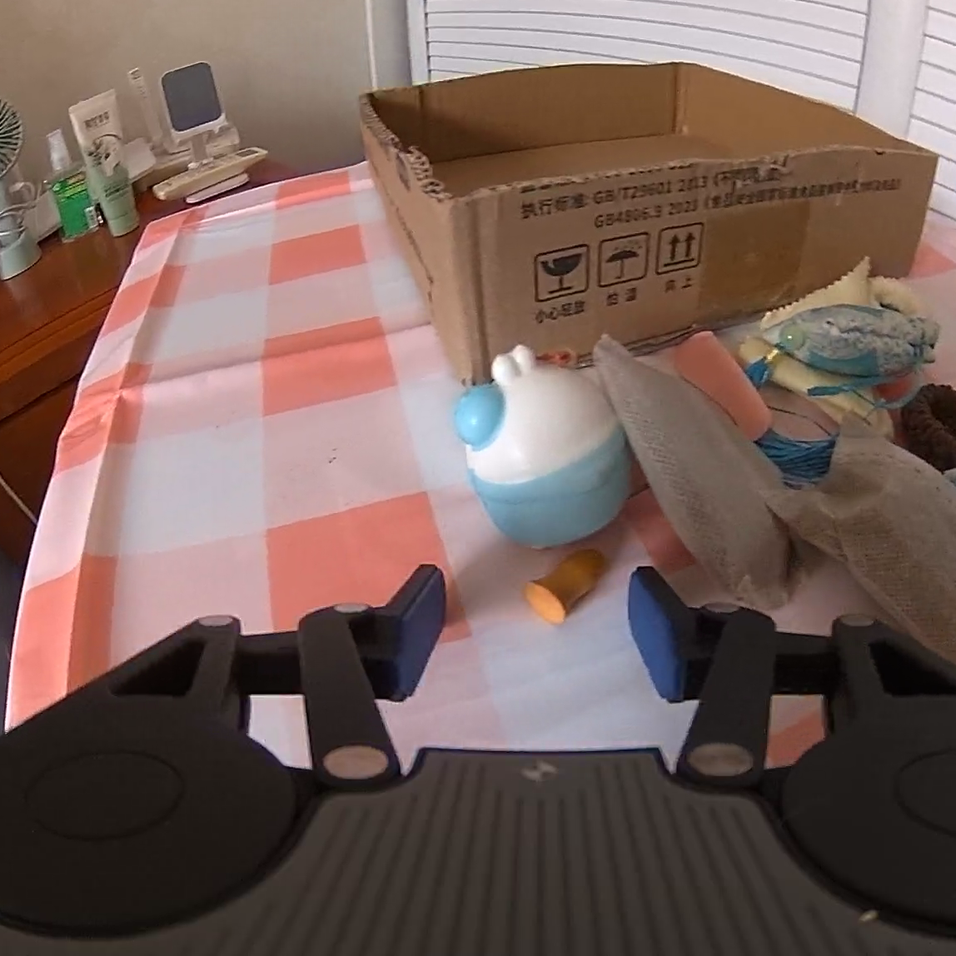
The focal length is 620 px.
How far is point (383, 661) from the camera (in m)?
0.096
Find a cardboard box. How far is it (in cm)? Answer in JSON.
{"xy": [561, 206], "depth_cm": 19.0}
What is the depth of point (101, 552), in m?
0.170
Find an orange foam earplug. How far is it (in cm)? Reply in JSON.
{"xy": [552, 596], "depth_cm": 15.8}
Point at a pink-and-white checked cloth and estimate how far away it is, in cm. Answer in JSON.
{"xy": [261, 457], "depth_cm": 20.8}
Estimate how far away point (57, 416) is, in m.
0.435
